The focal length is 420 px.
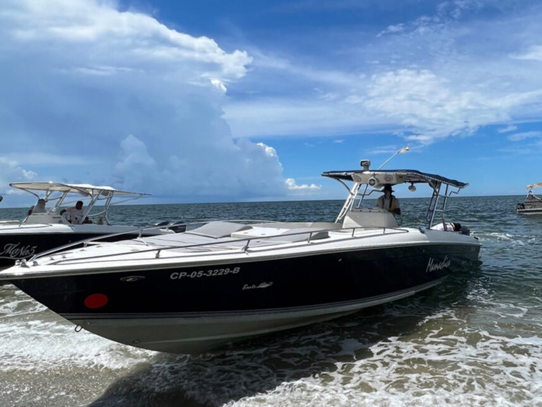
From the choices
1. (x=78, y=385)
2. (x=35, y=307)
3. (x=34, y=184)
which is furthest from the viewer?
(x=34, y=184)

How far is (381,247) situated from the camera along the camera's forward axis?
25.1ft

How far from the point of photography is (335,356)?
20.7 ft

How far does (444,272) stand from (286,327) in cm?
508

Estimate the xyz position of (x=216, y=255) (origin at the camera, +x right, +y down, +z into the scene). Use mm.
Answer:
(-771, 740, 5931)

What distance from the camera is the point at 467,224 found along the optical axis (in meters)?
29.1

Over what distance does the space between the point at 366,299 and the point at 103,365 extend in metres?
4.54

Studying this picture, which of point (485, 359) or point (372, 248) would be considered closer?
point (485, 359)

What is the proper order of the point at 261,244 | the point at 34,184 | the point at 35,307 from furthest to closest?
the point at 34,184
the point at 35,307
the point at 261,244

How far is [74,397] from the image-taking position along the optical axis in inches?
202

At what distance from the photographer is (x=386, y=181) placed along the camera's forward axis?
32.6 ft

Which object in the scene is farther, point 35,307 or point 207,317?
point 35,307

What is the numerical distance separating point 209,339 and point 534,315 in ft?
20.8

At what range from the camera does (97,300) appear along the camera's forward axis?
5.24m

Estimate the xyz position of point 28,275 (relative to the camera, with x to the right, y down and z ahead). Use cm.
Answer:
(-292, 87, 495)

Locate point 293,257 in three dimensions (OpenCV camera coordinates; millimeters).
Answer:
(334, 835, 6415)

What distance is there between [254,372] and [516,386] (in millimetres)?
3357

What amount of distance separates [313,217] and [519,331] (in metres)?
29.7

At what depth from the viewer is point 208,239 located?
7054 millimetres

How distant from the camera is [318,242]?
7163 millimetres

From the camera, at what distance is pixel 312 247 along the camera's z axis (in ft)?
22.3

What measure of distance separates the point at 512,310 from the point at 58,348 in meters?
8.52

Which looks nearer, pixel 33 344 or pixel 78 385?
pixel 78 385
